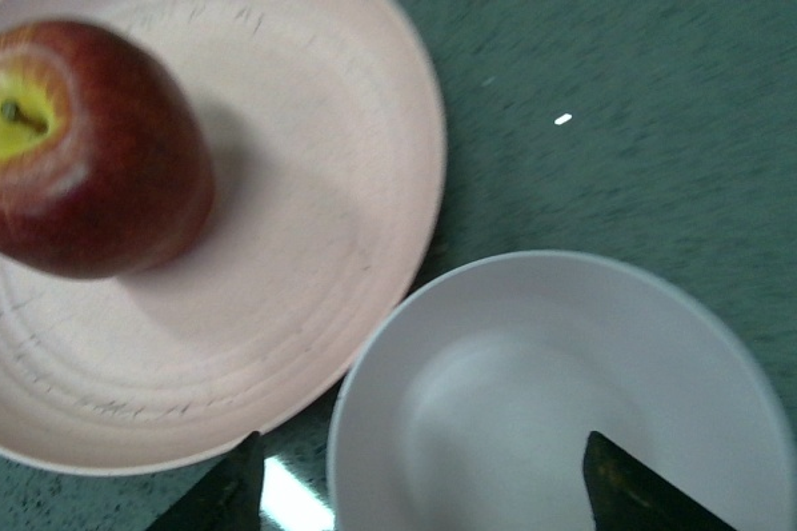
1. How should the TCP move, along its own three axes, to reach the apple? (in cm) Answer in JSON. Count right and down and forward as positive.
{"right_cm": -9.0, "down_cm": -3.4, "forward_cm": 7.4}
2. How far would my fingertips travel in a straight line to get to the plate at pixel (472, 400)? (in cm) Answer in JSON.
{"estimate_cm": 9.3}
